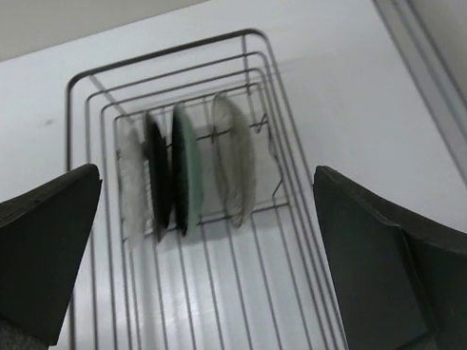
Give the distance from the end effector fingertips to the dish rack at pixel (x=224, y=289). In cm, please. Round it.
About 33 centimetres straight-line.
